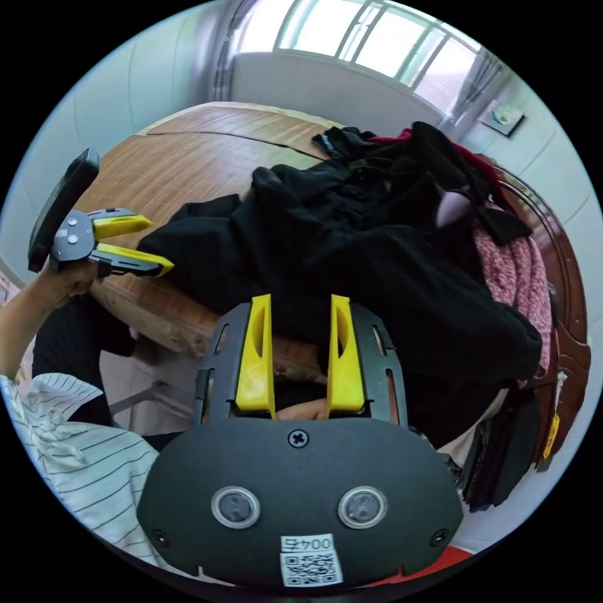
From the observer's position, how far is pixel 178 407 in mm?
511

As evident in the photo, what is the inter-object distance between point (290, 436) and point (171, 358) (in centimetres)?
90.7

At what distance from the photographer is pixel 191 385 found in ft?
2.203

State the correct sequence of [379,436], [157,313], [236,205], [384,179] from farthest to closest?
[384,179]
[236,205]
[157,313]
[379,436]

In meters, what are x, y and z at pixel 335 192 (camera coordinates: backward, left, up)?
(-0.421, -0.092, 0.317)

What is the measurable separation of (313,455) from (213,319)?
0.282 meters

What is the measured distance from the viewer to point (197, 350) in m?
0.289

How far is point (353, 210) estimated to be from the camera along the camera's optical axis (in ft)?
1.245

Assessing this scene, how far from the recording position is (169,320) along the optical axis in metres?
0.251

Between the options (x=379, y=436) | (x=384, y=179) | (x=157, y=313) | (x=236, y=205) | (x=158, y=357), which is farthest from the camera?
(x=158, y=357)

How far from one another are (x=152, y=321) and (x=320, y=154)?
80.2 centimetres

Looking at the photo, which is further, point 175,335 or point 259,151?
point 259,151

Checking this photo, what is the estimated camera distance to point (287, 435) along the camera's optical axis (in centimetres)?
4.5

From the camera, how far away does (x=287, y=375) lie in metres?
0.306

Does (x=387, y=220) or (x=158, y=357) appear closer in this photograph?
(x=387, y=220)

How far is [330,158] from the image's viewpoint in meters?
0.561

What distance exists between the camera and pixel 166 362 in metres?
0.664

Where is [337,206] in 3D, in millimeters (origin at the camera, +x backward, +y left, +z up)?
(-396, -89, 252)

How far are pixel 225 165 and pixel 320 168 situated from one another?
0.304 m

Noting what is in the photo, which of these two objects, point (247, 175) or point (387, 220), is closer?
point (387, 220)

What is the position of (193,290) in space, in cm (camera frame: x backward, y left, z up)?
(-26.0, 18.3, 2.8)

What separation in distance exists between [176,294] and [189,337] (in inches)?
3.12

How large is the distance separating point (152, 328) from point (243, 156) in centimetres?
59.8
